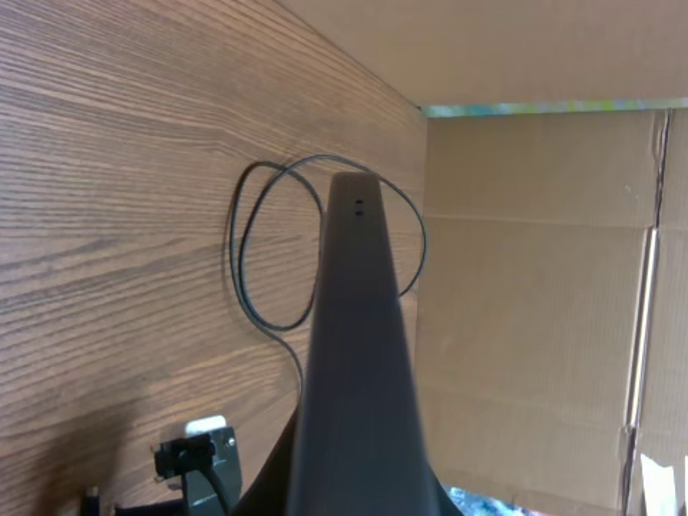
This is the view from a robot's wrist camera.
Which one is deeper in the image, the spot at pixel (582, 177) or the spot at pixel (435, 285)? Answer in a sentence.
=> Of the spot at pixel (435, 285) and the spot at pixel (582, 177), the more distant from the viewpoint is the spot at pixel (435, 285).
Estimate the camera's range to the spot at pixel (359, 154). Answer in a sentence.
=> The spot at pixel (359, 154) lies at roughly 28.2 in from the camera.
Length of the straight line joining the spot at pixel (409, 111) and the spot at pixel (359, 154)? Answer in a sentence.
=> distance from the spot at pixel (409, 111) to the spot at pixel (359, 154) is roughly 9.6 in
